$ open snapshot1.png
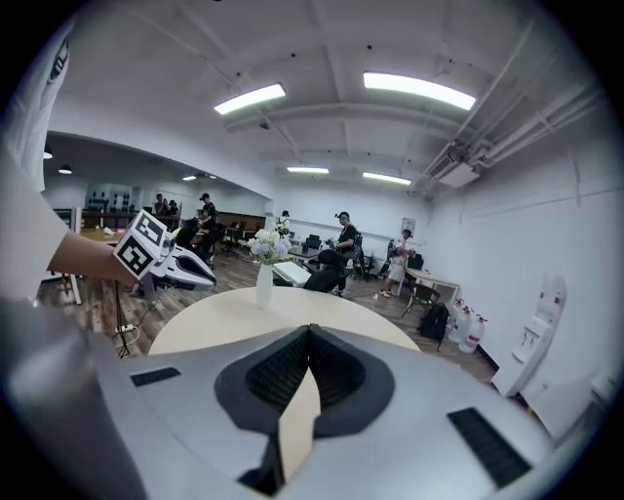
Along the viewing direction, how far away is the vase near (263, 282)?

63 centimeters

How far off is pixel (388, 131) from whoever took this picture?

218 centimeters

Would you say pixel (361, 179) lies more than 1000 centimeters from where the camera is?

no

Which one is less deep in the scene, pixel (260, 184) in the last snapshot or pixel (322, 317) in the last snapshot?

pixel (322, 317) in the last snapshot

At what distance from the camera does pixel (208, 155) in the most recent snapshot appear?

249 centimeters

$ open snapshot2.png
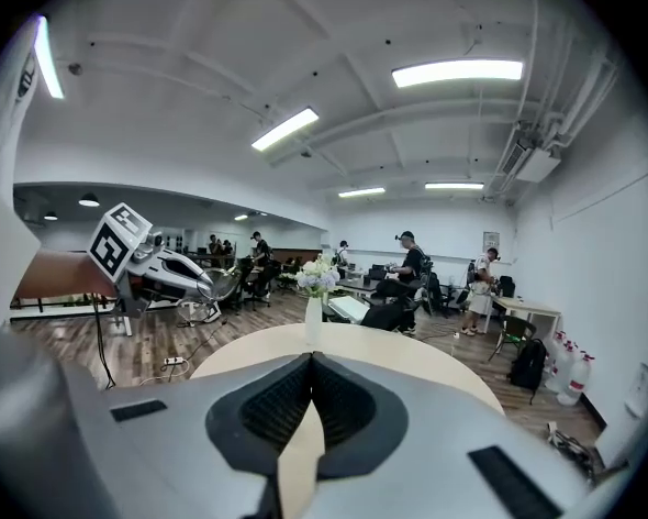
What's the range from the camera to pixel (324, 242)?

541 centimeters

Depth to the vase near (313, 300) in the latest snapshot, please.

67 centimeters

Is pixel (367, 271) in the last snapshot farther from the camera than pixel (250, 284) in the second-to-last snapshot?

yes

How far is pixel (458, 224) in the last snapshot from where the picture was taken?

352 centimeters

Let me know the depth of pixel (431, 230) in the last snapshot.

390 centimeters

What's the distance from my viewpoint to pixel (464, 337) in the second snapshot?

218 centimeters

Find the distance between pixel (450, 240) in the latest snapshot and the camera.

363 centimeters

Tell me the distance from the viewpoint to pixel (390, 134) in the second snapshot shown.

245 centimeters

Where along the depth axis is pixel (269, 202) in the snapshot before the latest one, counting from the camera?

490 centimeters

